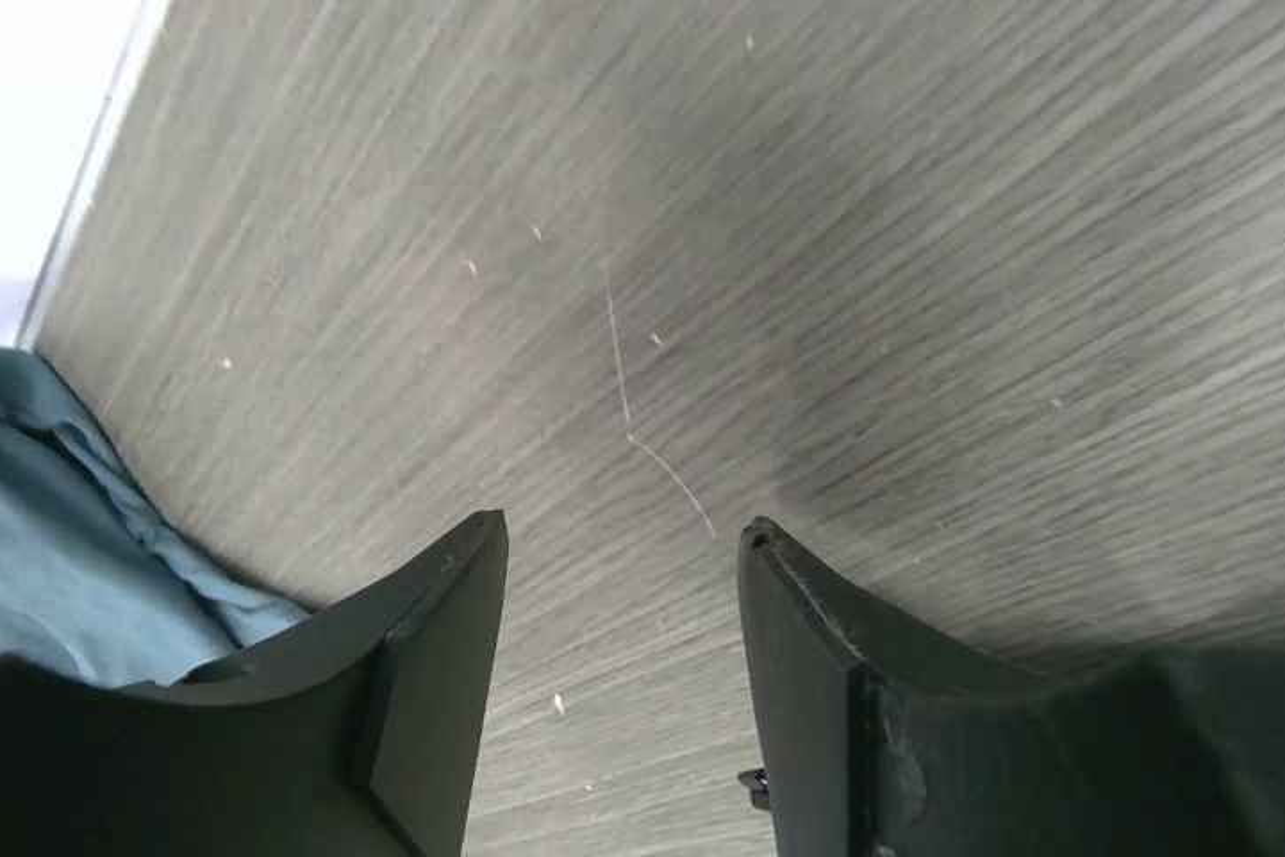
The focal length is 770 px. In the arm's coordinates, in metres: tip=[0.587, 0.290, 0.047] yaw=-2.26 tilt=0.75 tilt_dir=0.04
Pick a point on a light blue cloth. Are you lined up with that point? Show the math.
Light blue cloth: at (70, 584)
Where the gripper would land if lowered vertically: (674, 490)
Gap right in the picture ≈ -0.223 m
Gap up in the picture ≈ -0.072 m
Picture right, in the arm's axes = (cos(yaw), sin(yaw)) = (cos(-2.26), sin(-2.26)) = (-0.636, -0.772)
Picture up, in the arm's axes = (-sin(yaw), cos(yaw)) = (0.772, -0.636)
Move = gap right * picture right + gap up * picture up = -0.223 * (-0.636, -0.772) + (-0.072) * (0.772, -0.636) = (0.086, 0.218) m
Goal = tip + move = (0.587, 0.290) + (0.086, 0.218) = (0.673, 0.508) m
Length of the move = sqrt(0.086^2 + 0.218^2) = 0.234 m
Lined up (within 0.02 m)? 0.234 >= 0.02, so no
